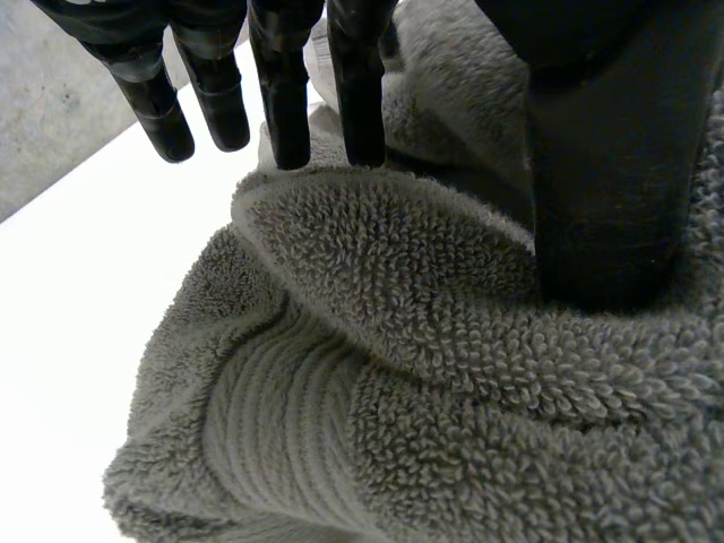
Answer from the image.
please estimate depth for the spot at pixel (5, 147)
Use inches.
22.2 inches, roughly.
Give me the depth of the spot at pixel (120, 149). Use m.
0.596 metres.
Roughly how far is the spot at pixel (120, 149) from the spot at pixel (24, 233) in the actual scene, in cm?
Straight line: 17.7 centimetres.
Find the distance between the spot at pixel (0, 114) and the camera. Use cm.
I'd estimate 55.9 centimetres.
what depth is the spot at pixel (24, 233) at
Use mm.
Its depth is about 477 millimetres.
